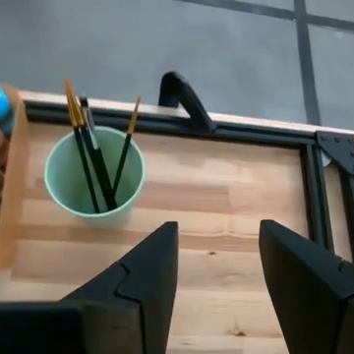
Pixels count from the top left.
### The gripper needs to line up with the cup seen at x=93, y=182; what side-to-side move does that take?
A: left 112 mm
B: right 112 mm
A

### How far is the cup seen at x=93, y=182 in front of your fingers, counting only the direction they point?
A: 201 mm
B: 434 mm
A

